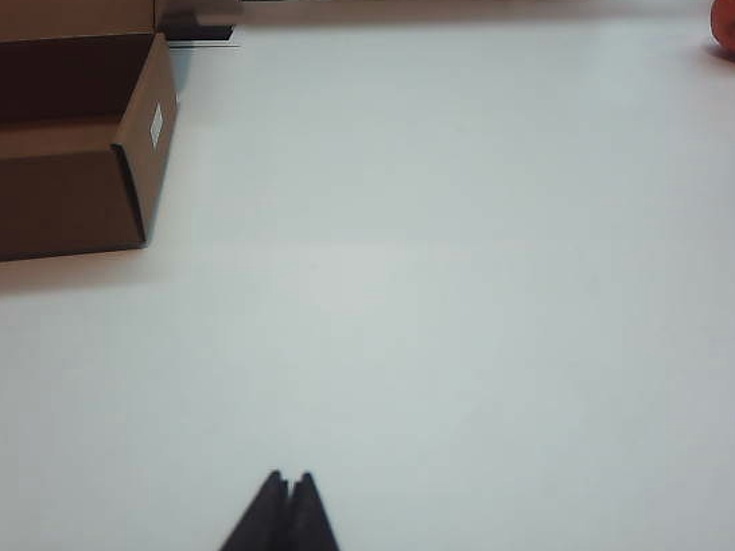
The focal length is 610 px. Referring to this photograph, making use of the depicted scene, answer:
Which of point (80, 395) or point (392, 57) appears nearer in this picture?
point (80, 395)

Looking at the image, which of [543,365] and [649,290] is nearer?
[543,365]

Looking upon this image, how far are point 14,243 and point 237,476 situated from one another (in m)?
0.191

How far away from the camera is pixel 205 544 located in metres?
0.208

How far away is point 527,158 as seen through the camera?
40.5 cm

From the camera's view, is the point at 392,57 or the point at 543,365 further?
the point at 392,57

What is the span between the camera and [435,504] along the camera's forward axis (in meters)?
0.219

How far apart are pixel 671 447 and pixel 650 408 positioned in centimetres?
1.8

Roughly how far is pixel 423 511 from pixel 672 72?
0.449 metres

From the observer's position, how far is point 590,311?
29.3 cm

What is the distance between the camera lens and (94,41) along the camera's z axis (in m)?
0.434

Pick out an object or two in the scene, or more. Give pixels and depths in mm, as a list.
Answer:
- box (32,174): 297 mm

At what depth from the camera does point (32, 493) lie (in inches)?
8.74

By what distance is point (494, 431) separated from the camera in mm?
242

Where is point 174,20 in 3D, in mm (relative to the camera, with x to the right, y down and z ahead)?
(-206, -272, 643)

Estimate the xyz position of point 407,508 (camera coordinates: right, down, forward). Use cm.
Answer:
(1.4, 8.1, 21.8)

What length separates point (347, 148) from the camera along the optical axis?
41.9cm

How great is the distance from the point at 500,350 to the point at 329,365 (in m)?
0.076
